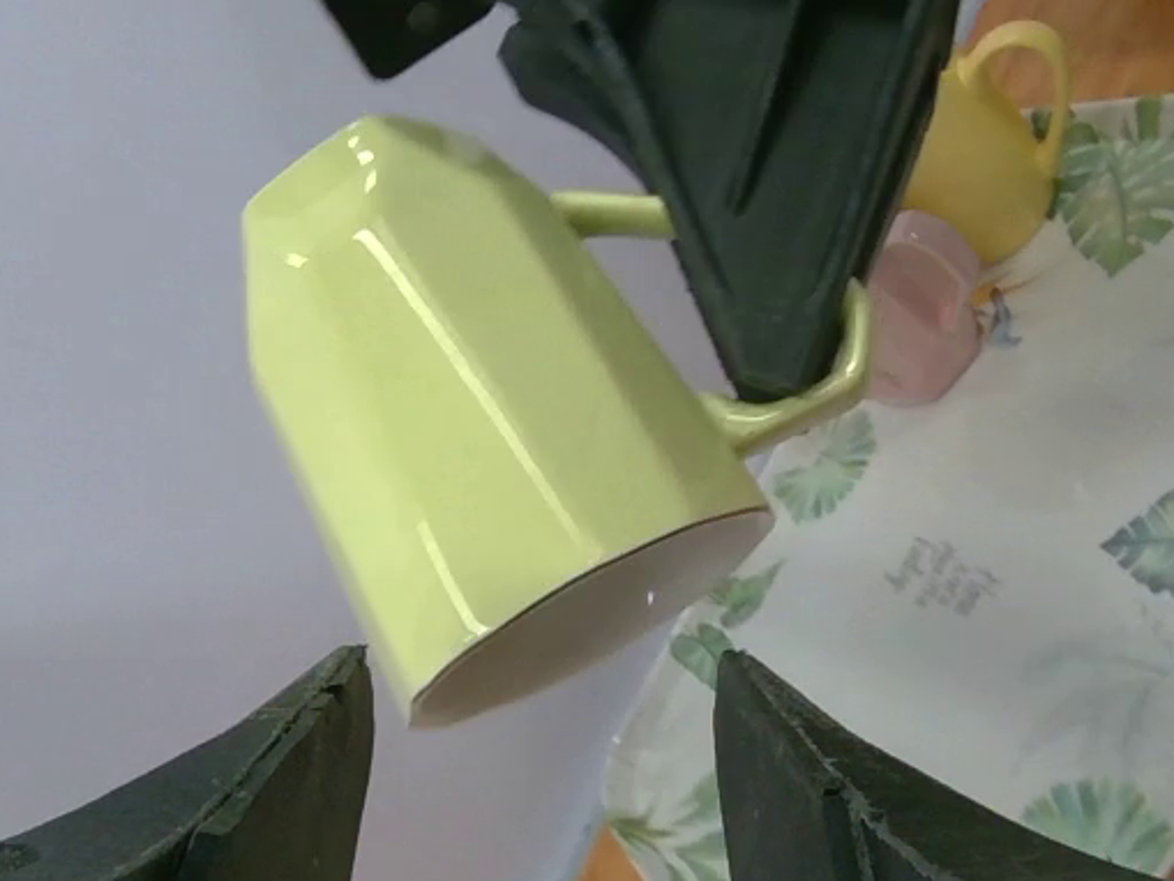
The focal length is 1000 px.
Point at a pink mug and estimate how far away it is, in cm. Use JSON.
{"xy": [923, 280], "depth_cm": 43.8}
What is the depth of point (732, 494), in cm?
17.6
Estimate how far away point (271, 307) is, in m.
0.192
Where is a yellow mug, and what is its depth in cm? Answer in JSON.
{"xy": [529, 487], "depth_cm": 16.6}
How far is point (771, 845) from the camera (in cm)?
11.1
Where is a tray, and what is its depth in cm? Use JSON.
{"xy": [1059, 570], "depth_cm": 40.5}
